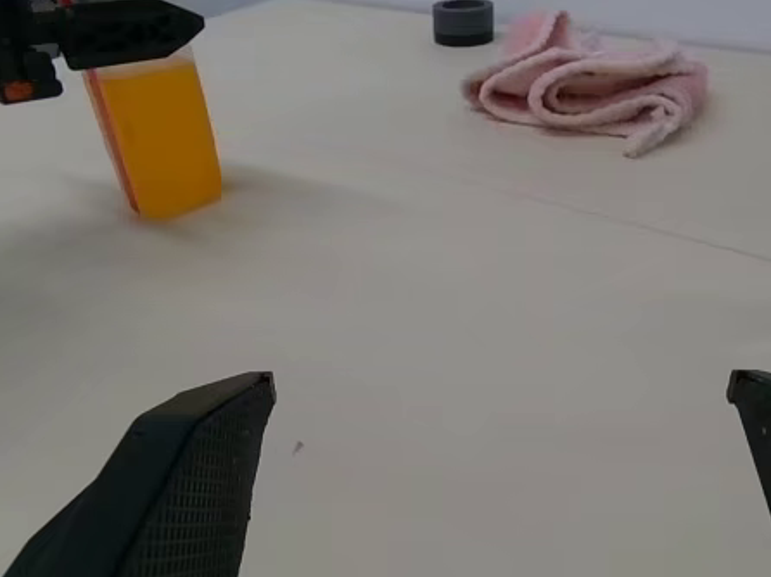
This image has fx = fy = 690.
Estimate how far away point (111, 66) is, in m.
0.364
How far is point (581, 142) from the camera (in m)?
0.485
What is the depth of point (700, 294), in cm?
32.9
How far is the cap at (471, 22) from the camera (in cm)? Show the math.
Actual span ≈ 6.0 cm
Endpoints: (434, 22), (493, 22)
Span in the image = 493 - 434 = 59 px
Depth = focal length × actual span / span in the image = 690 × 6.0 / 59 = 70.2 cm
